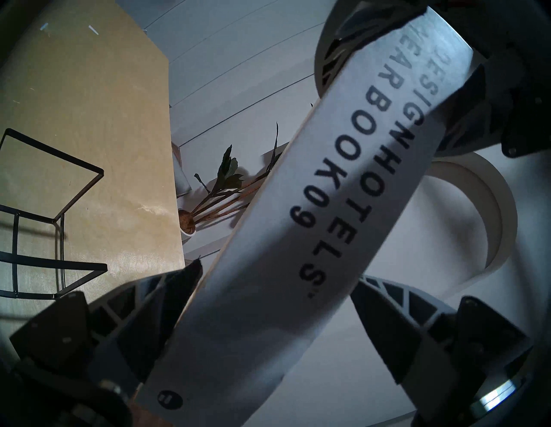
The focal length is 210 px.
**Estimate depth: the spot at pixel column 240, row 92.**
about 188 cm

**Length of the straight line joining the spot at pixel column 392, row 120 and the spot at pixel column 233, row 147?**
about 200 cm

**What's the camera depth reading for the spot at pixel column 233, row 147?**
about 194 cm

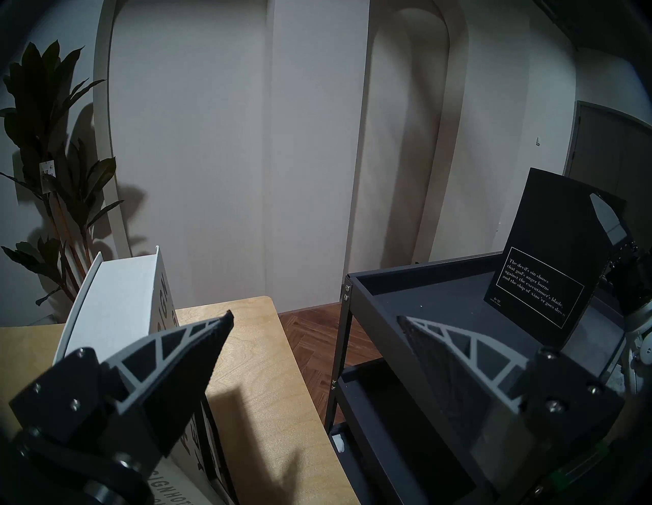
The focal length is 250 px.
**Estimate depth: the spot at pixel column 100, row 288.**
about 15 cm

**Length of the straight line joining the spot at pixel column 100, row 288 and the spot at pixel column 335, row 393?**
about 51 cm

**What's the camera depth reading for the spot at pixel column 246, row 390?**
about 35 cm

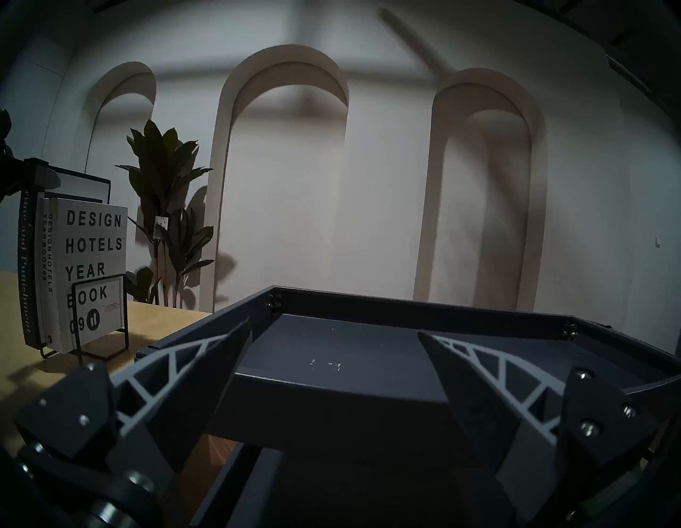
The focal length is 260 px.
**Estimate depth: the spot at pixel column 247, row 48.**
about 143 cm

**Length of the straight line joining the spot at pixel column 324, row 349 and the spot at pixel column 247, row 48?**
about 191 cm

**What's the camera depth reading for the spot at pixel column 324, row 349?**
about 38 cm

